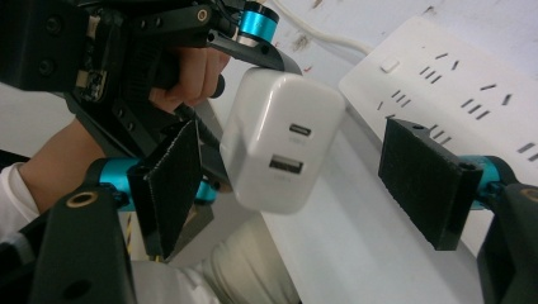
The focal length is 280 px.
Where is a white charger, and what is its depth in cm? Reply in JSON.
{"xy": [288, 109], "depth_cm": 8.6}
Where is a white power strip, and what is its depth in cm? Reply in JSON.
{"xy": [428, 81], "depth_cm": 19.8}
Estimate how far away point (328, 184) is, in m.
0.258
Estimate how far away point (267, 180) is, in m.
0.093
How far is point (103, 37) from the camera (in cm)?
14.0
